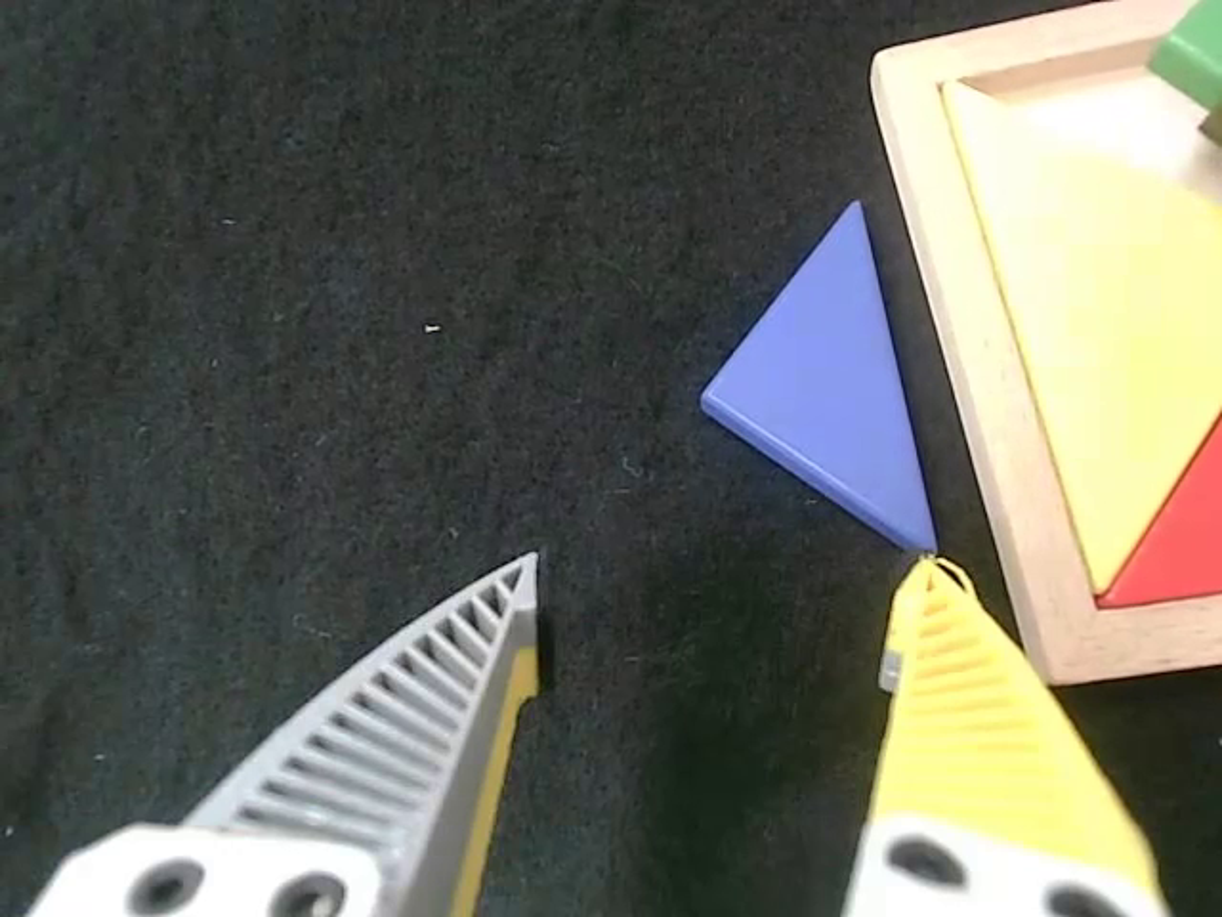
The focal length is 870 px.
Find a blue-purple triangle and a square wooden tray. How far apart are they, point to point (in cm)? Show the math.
Blue-purple triangle: at (821, 383), depth ~ 15.1 cm
Square wooden tray: at (955, 287), depth ~ 15.1 cm
Offset across the image ~ 2.8 cm
Depth offset = 15.1 - 15.1 = 0.0 cm
Distance = sqrt(offset across the image**2 + depth offset**2) = sqrt(2.8**2 + 0.0**2) = 2.8 cm
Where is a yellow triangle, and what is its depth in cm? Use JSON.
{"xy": [1108, 287], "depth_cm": 14.8}
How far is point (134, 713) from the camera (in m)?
0.158
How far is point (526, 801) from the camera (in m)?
0.144
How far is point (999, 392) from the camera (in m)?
0.145
